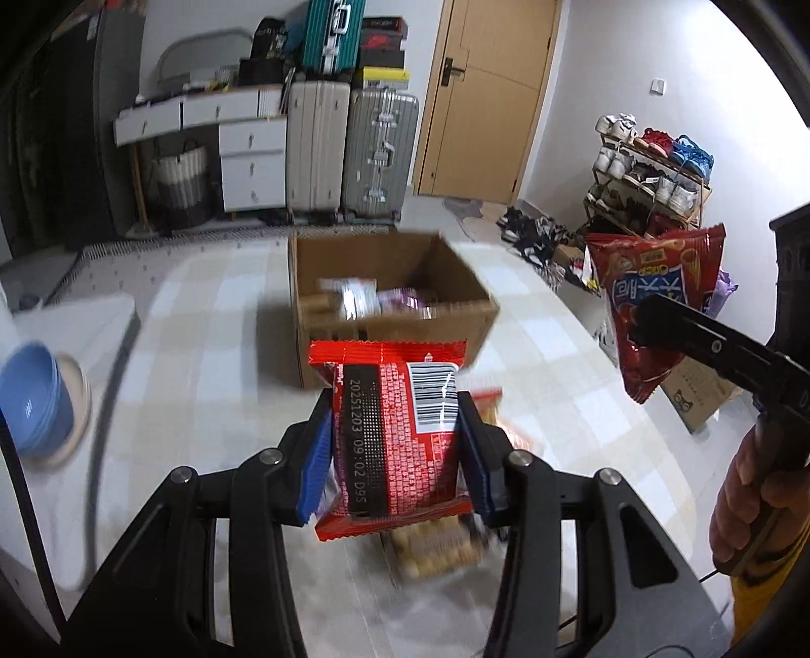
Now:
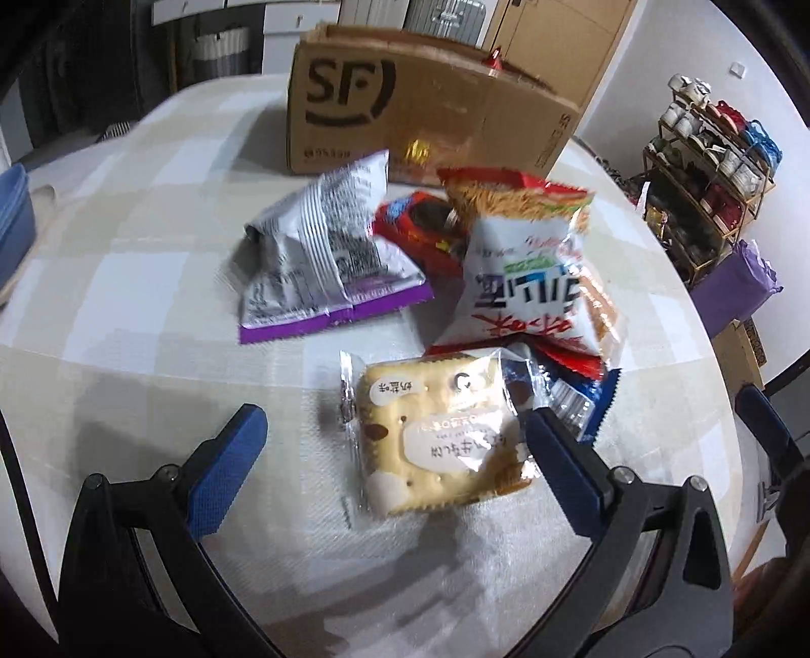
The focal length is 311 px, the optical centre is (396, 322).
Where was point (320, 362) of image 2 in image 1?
hidden
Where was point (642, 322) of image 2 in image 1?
[567, 430]
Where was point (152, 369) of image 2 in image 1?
hidden
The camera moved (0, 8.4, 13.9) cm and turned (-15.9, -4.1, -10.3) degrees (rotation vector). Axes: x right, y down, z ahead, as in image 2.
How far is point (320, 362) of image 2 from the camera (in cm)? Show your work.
In image 1: hidden, so can't triangulate
Depth by eye: about 14.8 cm
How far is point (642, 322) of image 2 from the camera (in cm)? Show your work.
In image 1: (567, 430)
Lens distortion: too large to triangulate
Depth by eye: about 22.4 cm
